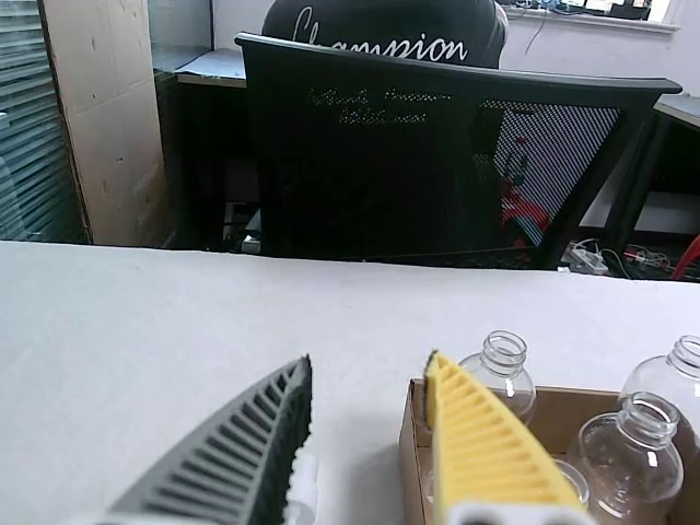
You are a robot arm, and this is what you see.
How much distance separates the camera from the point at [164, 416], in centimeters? 31.0
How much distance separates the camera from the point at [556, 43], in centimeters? 163.2
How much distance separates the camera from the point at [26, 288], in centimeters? 40.3
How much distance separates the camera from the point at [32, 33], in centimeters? 75.9
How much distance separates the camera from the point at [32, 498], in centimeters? 26.0
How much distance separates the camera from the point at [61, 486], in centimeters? 26.7
